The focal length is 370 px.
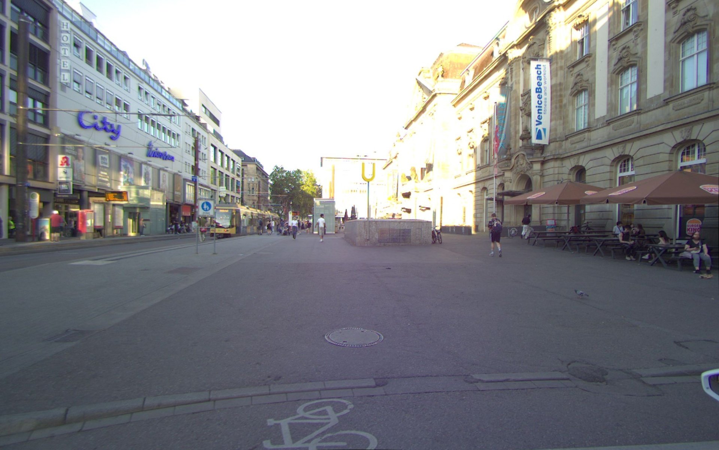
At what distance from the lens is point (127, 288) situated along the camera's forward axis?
24.2 feet

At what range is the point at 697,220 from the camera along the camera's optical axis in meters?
16.7

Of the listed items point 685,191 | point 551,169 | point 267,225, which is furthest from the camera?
point 267,225

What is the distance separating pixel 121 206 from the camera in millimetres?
34143

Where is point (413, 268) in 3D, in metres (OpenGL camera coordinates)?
(1.52, -1.14, -10.86)

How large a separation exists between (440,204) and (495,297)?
42.2 meters

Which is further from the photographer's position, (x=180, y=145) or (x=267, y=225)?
(x=180, y=145)

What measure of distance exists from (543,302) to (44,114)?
128 feet

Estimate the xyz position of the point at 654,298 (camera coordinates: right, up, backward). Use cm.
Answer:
(588, -137, -743)

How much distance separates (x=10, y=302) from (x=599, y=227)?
76.8 ft

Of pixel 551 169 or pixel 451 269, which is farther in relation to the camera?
pixel 551 169

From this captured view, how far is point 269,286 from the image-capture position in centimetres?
783

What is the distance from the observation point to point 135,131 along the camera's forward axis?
45.0 meters

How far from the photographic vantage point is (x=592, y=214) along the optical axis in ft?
76.7

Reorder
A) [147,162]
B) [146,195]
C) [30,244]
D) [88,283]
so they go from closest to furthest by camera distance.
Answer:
1. [88,283]
2. [30,244]
3. [146,195]
4. [147,162]

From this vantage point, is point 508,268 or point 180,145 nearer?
point 508,268

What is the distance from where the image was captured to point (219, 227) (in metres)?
33.3

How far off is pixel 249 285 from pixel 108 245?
18.7m

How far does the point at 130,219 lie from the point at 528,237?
1344 inches

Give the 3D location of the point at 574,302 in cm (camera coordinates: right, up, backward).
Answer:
(398, -136, -693)

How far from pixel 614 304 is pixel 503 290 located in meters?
1.97

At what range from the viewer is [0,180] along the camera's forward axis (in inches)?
1027

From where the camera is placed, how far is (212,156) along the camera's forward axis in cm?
7764
